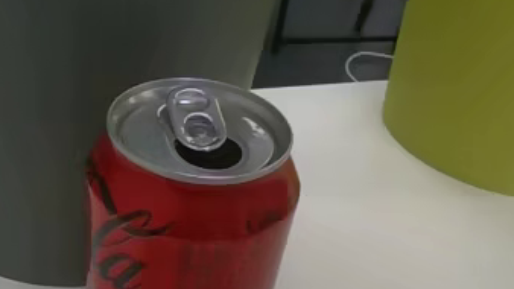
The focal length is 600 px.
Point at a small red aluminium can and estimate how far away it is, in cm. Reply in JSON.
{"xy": [190, 259], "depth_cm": 16.7}
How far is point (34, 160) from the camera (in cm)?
23.1
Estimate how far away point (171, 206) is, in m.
0.160
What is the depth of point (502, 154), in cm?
38.9
